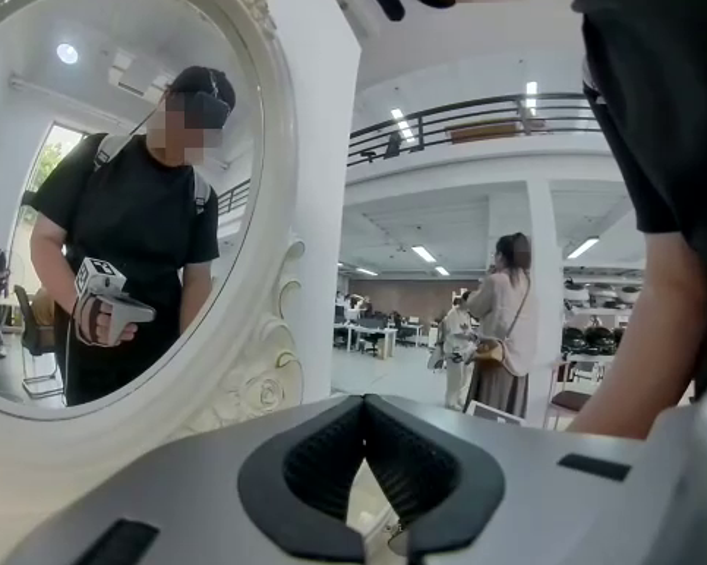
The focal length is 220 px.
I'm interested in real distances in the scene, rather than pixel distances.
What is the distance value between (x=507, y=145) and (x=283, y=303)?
8.815 feet

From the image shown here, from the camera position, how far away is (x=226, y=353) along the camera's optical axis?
22.9 centimetres

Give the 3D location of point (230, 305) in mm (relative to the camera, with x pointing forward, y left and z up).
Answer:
(241, 145, -25)

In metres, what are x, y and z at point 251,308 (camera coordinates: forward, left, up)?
(0.260, 0.127, -0.031)

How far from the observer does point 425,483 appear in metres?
0.058

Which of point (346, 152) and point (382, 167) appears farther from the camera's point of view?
point (382, 167)

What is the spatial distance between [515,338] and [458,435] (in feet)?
4.853

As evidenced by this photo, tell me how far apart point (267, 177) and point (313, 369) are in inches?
13.90

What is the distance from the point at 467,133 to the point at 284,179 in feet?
10.251

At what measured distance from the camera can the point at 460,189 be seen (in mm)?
2272

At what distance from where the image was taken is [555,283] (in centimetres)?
154.0

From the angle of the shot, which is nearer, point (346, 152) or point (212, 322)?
point (212, 322)

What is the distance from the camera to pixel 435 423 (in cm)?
7.1

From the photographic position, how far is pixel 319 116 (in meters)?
0.422

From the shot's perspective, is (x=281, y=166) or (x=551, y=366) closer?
(x=281, y=166)

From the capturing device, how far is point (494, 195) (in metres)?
2.236

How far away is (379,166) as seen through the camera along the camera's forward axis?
2.637m

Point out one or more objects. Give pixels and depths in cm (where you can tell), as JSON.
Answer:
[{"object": "person", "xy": [505, 321], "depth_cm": 114.3}, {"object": "mirror", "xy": [90, 189]}]
